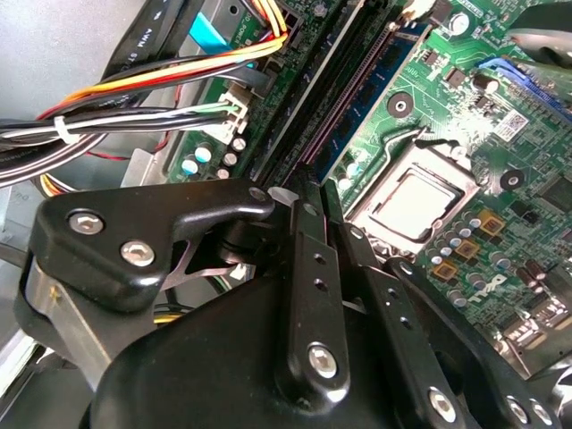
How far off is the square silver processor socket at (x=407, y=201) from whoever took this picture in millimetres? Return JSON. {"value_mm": 183}
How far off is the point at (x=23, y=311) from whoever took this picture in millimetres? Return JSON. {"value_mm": 79}
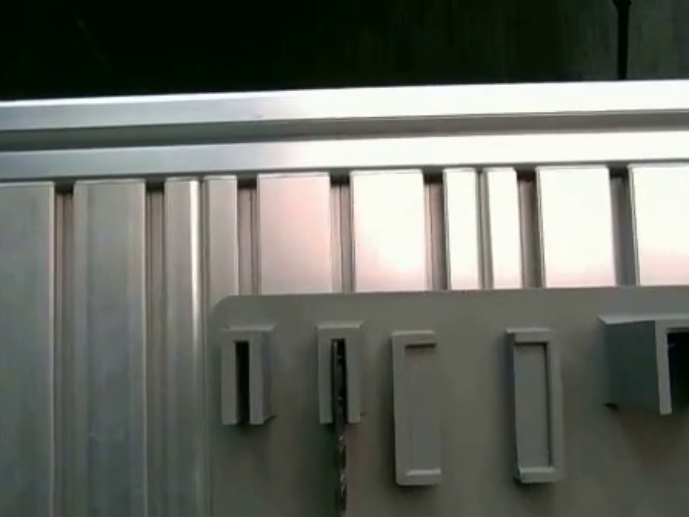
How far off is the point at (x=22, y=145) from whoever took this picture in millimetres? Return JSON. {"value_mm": 265}
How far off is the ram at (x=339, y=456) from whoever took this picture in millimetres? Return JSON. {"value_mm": 231}
